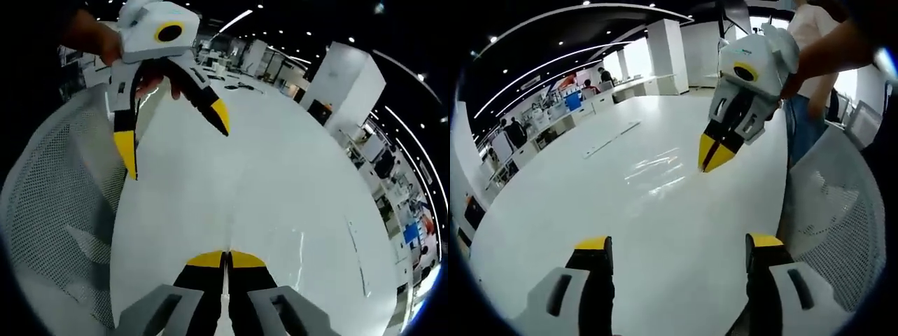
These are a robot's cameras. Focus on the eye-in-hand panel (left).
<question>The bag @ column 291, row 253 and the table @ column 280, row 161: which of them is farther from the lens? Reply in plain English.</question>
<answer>The table lies farther out.</answer>
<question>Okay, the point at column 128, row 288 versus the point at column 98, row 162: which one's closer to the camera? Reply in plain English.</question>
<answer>The point at column 128, row 288.</answer>
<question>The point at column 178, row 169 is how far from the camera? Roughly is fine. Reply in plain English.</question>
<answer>It's 270 millimeters away.</answer>
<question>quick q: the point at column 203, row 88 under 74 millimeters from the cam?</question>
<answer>Nope.</answer>
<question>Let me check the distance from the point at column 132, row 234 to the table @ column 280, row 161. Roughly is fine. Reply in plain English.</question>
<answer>Best guess: 395 millimeters.</answer>
